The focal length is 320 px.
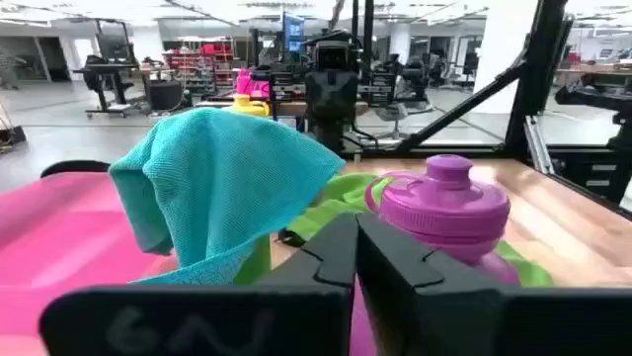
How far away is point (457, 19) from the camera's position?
4081 millimetres

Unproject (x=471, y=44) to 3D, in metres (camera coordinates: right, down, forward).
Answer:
(1.997, -1.789, 4.147)

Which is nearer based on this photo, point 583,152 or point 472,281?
point 472,281

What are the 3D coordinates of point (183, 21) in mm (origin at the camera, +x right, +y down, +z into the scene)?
(-1800, -2118, 4209)

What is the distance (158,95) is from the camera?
12.322 ft

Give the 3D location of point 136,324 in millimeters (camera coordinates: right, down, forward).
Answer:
(-21, 17, 36)

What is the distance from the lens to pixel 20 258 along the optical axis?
1.206 ft

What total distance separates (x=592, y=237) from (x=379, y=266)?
48.5cm

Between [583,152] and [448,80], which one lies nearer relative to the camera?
[583,152]

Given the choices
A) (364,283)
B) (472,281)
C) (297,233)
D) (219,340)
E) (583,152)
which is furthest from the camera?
(583,152)

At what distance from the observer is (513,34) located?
373.5cm

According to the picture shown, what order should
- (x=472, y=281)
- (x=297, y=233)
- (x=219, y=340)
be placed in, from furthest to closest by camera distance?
(x=297, y=233) → (x=472, y=281) → (x=219, y=340)

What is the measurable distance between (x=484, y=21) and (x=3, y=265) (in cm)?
495.3

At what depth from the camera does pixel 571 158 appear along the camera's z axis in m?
0.628

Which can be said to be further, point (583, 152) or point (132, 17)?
point (132, 17)

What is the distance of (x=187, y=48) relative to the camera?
412.9cm

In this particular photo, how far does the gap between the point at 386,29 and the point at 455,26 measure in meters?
0.897

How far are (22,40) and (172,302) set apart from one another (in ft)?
19.761

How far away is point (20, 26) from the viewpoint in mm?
4136

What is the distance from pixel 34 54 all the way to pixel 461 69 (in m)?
5.769

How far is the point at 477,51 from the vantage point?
4.156 metres

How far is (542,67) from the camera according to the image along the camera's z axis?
63.8 cm

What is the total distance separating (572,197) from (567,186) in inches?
2.14
